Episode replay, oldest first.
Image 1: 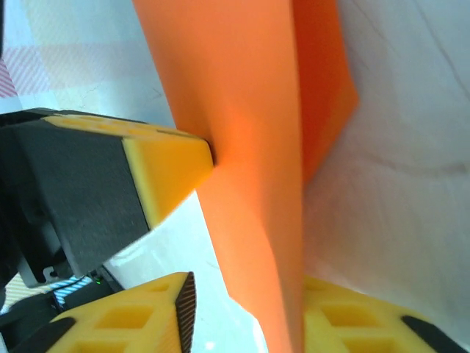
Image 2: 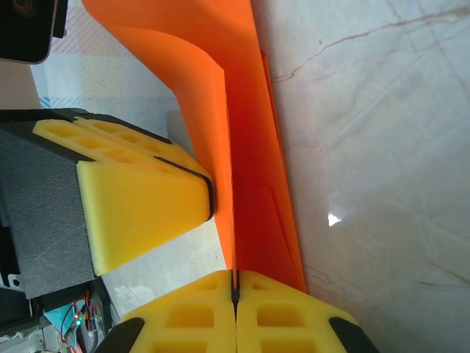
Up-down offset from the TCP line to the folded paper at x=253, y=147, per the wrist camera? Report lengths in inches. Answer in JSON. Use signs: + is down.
{"down_in": -1.7}
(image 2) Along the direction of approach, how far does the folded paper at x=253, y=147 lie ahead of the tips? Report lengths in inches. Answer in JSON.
{"answer_in": 0.6}
